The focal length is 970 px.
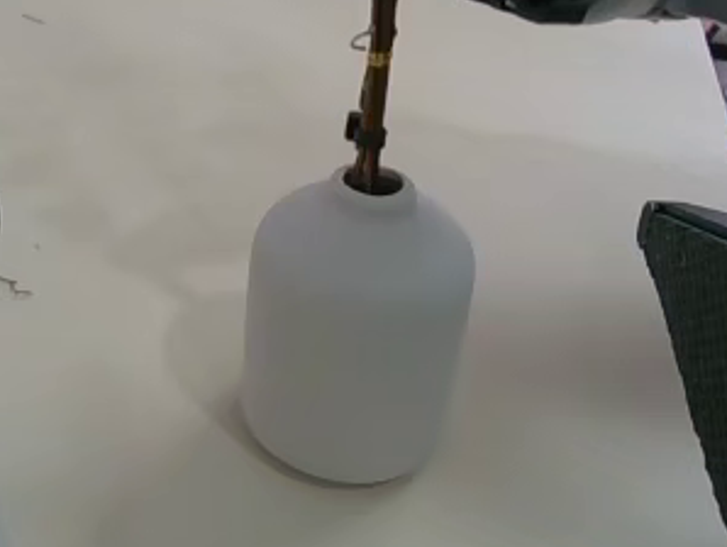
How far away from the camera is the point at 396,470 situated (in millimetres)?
319

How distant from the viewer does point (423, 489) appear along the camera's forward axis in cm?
33.7

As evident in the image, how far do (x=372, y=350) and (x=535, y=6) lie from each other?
0.116m

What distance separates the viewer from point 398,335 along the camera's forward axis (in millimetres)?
292

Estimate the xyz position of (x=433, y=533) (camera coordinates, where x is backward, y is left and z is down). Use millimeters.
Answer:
(-324, -21, 83)

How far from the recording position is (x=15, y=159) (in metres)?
0.488

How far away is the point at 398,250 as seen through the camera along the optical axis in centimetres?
28.8

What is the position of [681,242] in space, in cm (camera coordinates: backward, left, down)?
(-10.2, -3.2, -0.3)

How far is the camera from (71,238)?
1.434ft

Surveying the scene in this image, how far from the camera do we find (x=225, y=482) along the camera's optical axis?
0.329 metres

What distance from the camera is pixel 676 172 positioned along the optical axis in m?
0.538

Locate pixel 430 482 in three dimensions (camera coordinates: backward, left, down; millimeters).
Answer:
(-339, -22, 70)

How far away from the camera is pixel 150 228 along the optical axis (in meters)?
0.447
